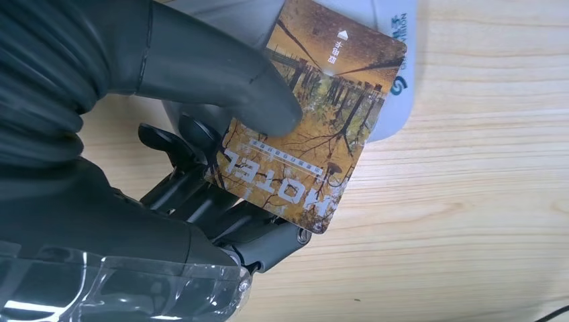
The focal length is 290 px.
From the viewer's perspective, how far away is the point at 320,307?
0.269 metres

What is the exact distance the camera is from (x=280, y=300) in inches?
10.29

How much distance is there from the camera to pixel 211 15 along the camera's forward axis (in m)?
0.141

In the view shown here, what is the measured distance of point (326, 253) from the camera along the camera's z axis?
0.245 meters

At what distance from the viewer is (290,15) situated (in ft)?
0.438

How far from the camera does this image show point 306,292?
261 mm

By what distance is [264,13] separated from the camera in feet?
0.463

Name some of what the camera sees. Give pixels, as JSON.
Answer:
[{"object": "white card reader", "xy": [401, 106]}]
